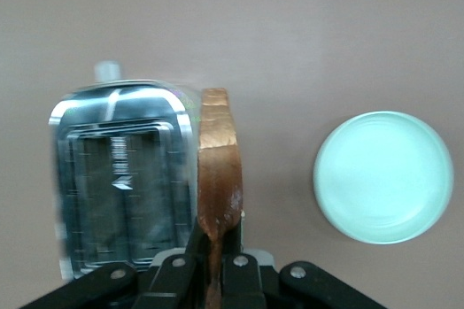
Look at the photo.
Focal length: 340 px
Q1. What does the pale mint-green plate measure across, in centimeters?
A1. 20.7 cm

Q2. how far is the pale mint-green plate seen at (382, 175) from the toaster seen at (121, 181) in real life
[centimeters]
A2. 38.0 cm

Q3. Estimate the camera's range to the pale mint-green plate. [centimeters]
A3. 52.2 cm

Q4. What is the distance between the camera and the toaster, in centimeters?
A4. 36.4 cm

